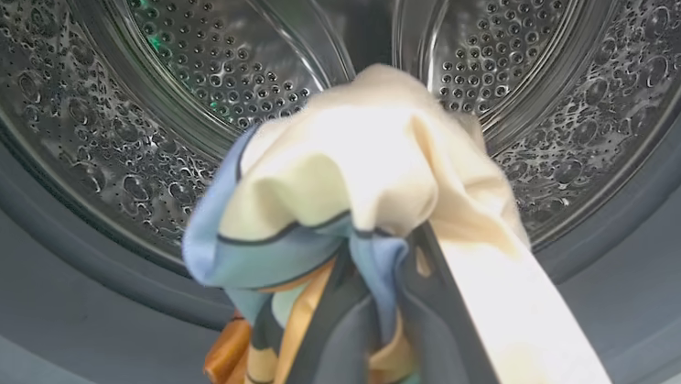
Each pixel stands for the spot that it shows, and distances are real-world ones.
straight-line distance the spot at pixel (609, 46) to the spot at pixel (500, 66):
3.9 inches
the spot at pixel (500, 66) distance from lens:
16.3 inches
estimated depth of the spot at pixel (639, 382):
6.6 inches
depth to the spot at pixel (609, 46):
13.5 inches
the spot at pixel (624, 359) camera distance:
6.6 inches
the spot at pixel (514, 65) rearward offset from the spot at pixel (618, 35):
3.0 inches
